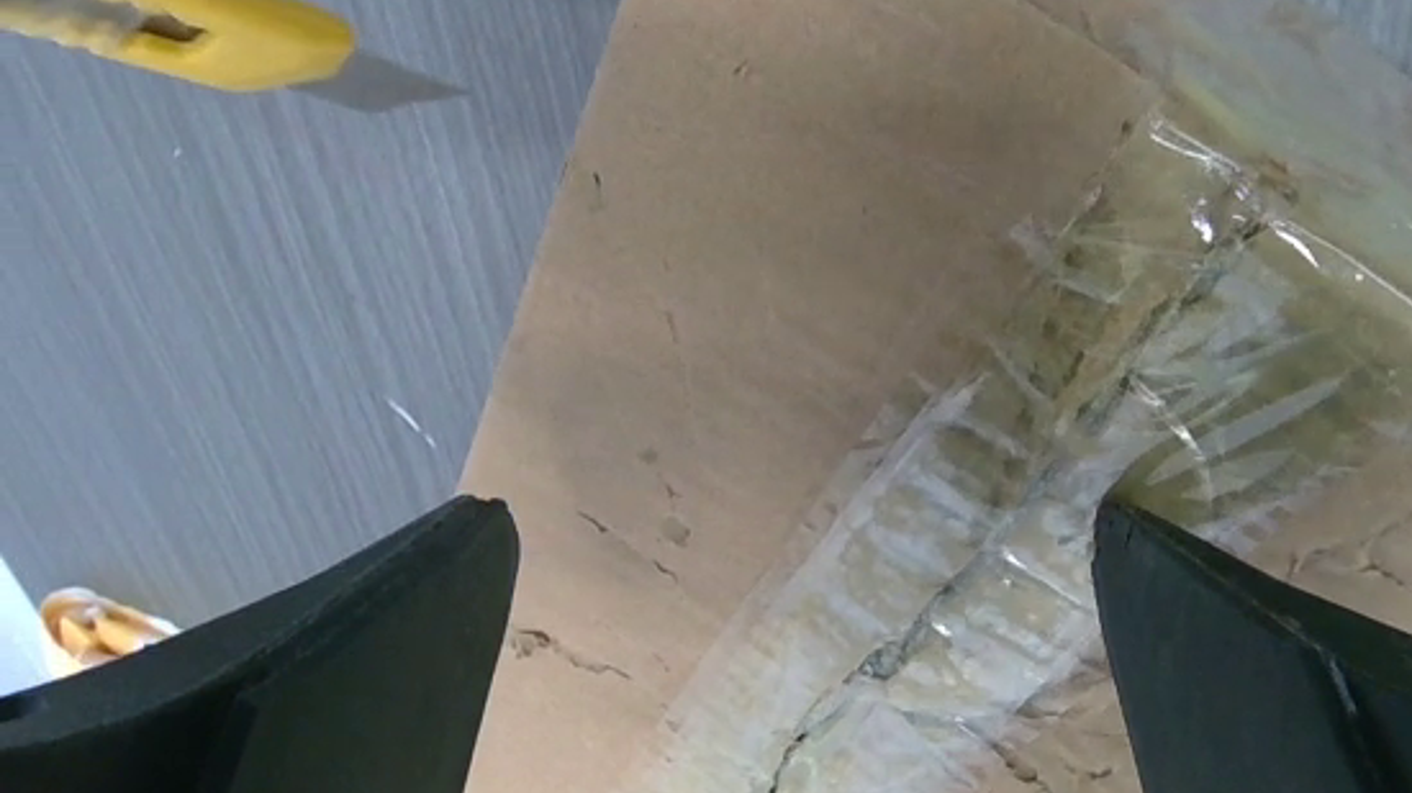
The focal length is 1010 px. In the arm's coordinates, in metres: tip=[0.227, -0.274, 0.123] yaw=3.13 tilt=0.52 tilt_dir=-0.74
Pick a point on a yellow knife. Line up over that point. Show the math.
Yellow knife: pixel (163, 11)
Going straight down, the gripper lands at: (827, 479)
Error right in the picture ≈ -0.083 m
Error up in the picture ≈ 0.068 m
Picture right, in the arm's axes = (cos(yaw), sin(yaw)) = (cos(3.13), sin(3.13)) = (-1.000, 0.012)
Picture up, in the arm's axes = (-sin(yaw), cos(yaw)) = (-0.012, -1.000)
Move = error right * picture right + error up * picture up = -0.083 * (-1.000, 0.012) + 0.068 * (-0.012, -1.000) = (0.082, -0.069) m
New position = tip + move = (0.227, -0.274) + (0.082, -0.069) = (0.309, -0.343) m
Distance to move = sqrt(0.082^2 + (-0.069)^2) = 0.107 m
Lined up already (within 0.02 m)? 0.107 >= 0.02, so no
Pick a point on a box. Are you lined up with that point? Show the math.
Box: pixel (768, 283)
Going straight down, the gripper lands at: (827, 479)
Error right in the picture ≈ -0.008 m
Error up in the picture ≈ 0.033 m
Picture right, in the arm's axes = (cos(yaw), sin(yaw)) = (cos(3.13), sin(3.13)) = (-1.000, 0.012)
Picture up, in the arm's axes = (-sin(yaw), cos(yaw)) = (-0.012, -1.000)
Move = error right * picture right + error up * picture up = -0.008 * (-1.000, 0.012) + 0.033 * (-0.012, -1.000) = (0.008, -0.033) m
New position = tip + move = (0.227, -0.274) + (0.008, -0.033) = (0.235, -0.307) m
Distance to move = sqrt(0.008^2 + (-0.033)^2) = 0.034 m
Lined up (within 0.02 m)? 0.034 >= 0.02, so no
